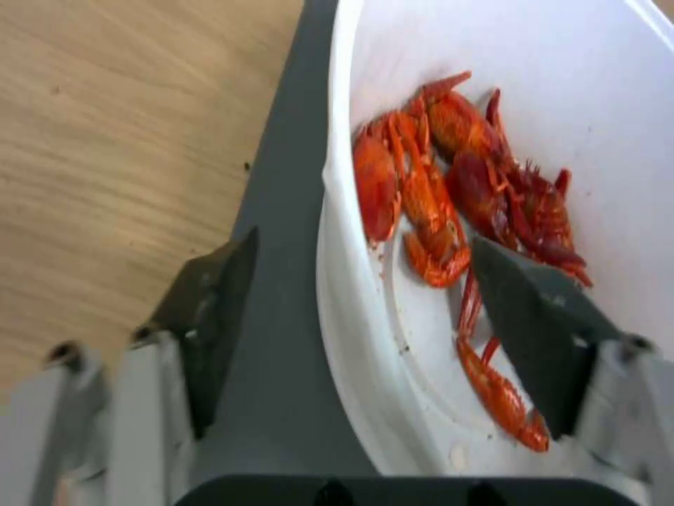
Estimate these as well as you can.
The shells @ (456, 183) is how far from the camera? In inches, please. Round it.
Its depth is about 8 inches.
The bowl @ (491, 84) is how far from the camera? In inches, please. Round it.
Its depth is about 8 inches.
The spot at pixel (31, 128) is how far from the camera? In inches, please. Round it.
Its depth is about 6 inches.
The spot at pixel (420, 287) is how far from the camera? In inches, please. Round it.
Its depth is about 7 inches.
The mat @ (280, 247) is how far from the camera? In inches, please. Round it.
Its depth is about 7 inches.
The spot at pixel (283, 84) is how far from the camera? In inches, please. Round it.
Its depth is about 8 inches.
